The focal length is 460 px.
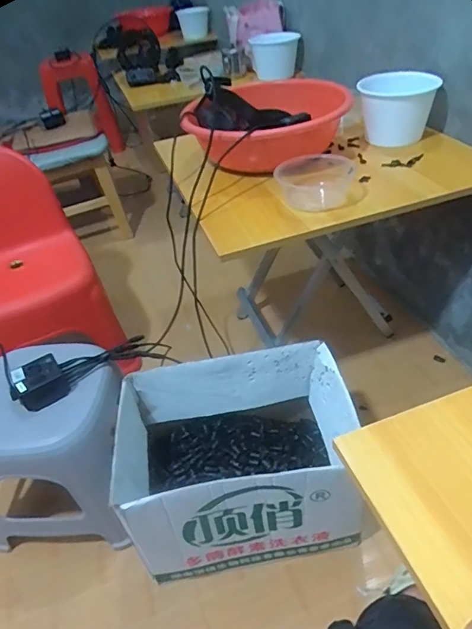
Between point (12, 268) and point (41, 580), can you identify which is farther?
point (12, 268)

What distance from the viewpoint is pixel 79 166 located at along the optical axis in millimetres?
1609

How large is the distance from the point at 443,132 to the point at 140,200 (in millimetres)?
1475

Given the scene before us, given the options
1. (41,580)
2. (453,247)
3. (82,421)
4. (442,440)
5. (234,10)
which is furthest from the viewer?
(234,10)

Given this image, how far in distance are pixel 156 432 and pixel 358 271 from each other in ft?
2.883

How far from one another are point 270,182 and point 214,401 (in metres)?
0.459

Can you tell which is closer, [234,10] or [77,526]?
[77,526]

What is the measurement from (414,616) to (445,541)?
0.501ft

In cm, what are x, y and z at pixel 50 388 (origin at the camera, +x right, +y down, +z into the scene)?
(-32.4, 12.9, 80.4)

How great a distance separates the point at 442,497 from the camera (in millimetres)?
401

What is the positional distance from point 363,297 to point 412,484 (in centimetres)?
79.9

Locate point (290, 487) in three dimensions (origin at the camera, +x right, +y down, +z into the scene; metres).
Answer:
(0.083, 0.261, 0.693)

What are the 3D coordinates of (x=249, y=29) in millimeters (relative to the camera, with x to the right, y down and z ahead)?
(47, -957, 1543)

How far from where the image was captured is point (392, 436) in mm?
451

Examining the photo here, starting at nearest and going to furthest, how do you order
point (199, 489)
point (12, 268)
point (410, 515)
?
point (410, 515)
point (199, 489)
point (12, 268)

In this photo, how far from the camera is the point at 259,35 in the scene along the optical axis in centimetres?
150.9

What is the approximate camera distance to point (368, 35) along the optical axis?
3.687 feet

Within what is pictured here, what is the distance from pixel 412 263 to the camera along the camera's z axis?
1.231 meters

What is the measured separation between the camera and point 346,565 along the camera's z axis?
2.769ft

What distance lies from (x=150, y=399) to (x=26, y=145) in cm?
117.3

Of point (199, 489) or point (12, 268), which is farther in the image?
point (12, 268)

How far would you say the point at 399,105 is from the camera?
97.9 cm

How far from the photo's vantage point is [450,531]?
37.8 centimetres
